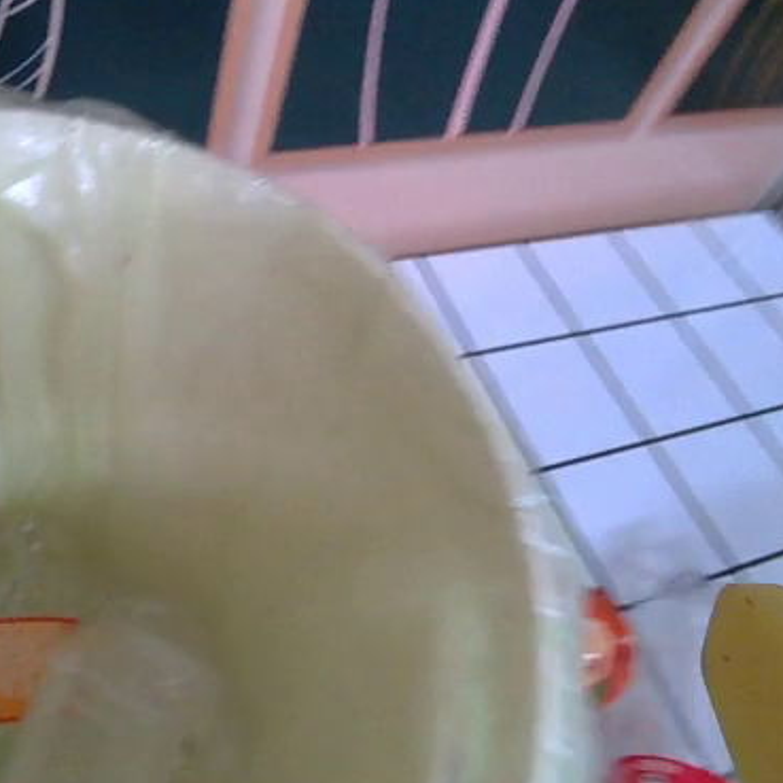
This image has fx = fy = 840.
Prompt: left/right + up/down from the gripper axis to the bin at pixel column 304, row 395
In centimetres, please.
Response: right by 0.5; down by 7.3

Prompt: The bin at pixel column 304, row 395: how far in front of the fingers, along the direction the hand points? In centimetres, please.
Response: 16.5

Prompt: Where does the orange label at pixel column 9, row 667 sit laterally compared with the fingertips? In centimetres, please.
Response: left by 11.5

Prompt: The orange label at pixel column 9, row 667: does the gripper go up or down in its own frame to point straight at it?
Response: down

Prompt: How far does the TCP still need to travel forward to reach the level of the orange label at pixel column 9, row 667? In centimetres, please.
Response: 17.7

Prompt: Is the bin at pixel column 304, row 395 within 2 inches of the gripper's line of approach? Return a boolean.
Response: False

